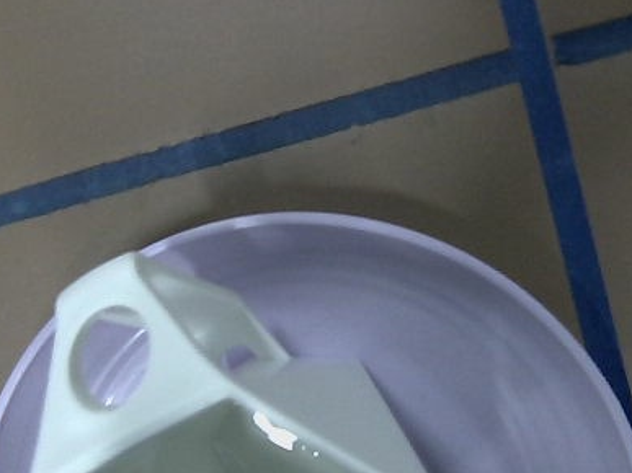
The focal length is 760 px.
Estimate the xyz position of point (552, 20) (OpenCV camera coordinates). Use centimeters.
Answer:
(6.9, -6.3, 22.1)

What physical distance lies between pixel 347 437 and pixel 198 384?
5.7 centimetres

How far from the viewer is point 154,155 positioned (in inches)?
9.31

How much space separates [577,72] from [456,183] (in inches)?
1.86

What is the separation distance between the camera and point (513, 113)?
22.4 centimetres

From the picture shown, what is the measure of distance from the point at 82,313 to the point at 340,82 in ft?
0.348

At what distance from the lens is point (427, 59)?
0.226 m

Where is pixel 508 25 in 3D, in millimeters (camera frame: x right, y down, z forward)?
(56, -62, 222)

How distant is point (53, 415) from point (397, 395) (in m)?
0.108

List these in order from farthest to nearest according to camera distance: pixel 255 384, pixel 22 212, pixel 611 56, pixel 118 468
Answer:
pixel 22 212, pixel 611 56, pixel 255 384, pixel 118 468

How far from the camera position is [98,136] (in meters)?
0.238

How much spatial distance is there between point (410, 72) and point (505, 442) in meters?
0.115

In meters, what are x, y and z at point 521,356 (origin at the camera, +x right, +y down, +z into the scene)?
(0.059, 0.034, 0.213)

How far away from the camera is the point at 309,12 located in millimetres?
229

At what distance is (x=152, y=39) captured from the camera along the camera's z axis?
0.234 metres

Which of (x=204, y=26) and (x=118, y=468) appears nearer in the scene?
(x=118, y=468)

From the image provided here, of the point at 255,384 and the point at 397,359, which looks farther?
the point at 397,359

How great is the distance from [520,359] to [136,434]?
0.377 feet

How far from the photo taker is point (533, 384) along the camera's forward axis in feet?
0.706

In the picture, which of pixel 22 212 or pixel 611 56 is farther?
pixel 22 212

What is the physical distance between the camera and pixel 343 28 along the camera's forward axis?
0.748 ft

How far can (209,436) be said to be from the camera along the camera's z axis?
19.9 centimetres

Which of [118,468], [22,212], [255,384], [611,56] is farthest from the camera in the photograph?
[22,212]
